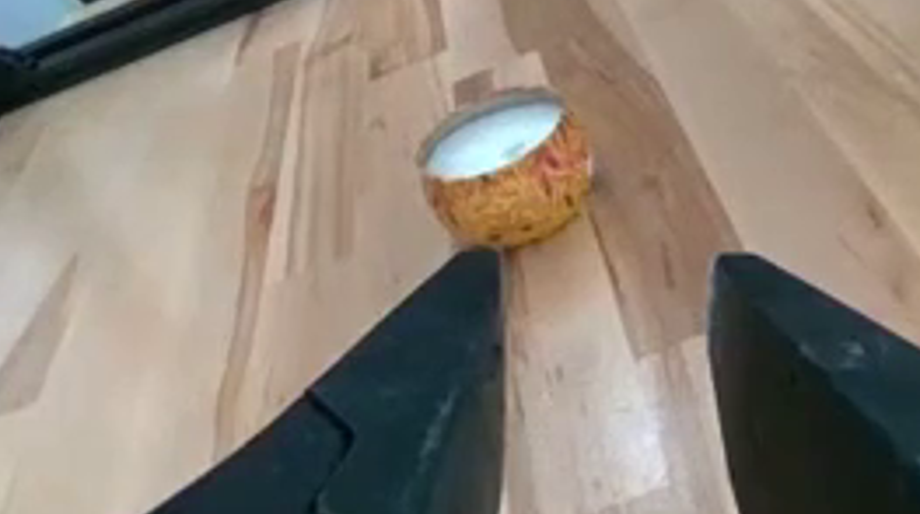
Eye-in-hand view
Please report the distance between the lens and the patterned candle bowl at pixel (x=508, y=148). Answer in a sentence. The distance from the camera to the patterned candle bowl at pixel (x=508, y=148) is 39.9 centimetres.
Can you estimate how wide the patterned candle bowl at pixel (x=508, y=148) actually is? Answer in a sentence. From the image, the width of the patterned candle bowl at pixel (x=508, y=148) is estimated at 6.0 centimetres.
